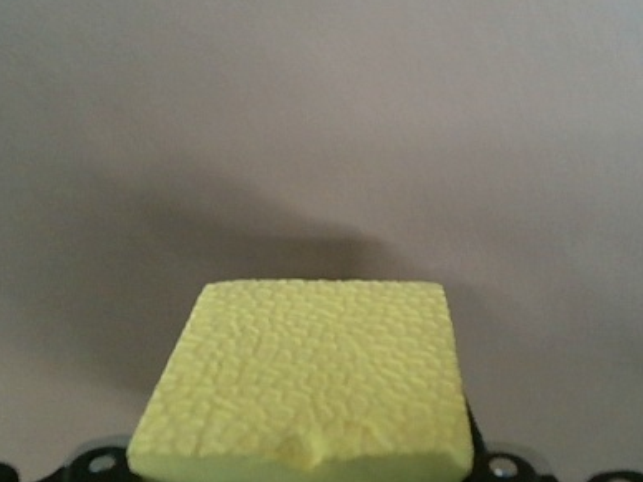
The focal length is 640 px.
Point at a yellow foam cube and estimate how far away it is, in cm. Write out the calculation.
Pixel: (300, 443)
Edges: (138, 427), (468, 427)
Apparent size = 468 - 138 = 330 px
True size ≈ 5.6 cm
Distance = focal length · true size / apparent size = 640 · 5.6 / 330 = 10.9 cm
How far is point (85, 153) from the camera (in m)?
0.180
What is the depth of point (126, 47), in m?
0.169
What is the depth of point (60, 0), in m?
0.166
